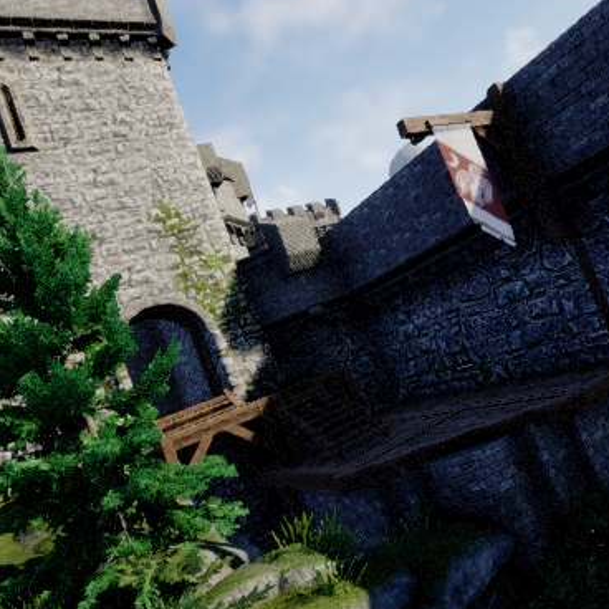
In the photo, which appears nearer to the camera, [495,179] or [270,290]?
[495,179]

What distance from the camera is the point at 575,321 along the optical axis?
40.5 feet

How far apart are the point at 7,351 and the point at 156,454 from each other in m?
8.32

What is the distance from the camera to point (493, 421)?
10533 millimetres

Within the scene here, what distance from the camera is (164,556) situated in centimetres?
819

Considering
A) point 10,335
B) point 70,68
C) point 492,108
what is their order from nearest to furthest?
point 10,335 → point 492,108 → point 70,68

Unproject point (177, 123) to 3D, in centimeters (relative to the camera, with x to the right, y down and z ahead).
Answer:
(-449, -667, 2022)

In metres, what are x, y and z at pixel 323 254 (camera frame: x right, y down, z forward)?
(0.84, -1.88, 19.77)

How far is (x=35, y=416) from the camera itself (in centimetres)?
837

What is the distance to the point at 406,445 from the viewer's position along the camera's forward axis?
38.7 feet

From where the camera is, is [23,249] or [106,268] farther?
[106,268]

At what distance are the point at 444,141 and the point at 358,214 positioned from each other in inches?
306

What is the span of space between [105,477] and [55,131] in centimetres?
1374

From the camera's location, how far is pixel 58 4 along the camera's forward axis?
19151 millimetres

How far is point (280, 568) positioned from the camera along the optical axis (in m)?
8.39

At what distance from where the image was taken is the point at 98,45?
773 inches

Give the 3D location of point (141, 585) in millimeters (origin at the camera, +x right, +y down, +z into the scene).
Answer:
(-2140, 3800, 7506)

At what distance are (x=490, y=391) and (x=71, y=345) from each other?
10.2 meters

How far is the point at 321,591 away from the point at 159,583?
244 centimetres

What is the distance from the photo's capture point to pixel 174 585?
27.0ft

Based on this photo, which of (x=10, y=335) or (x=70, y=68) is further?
(x=70, y=68)

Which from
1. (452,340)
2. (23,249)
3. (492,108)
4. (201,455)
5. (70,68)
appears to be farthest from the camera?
(70,68)

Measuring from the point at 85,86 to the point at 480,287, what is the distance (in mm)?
14931
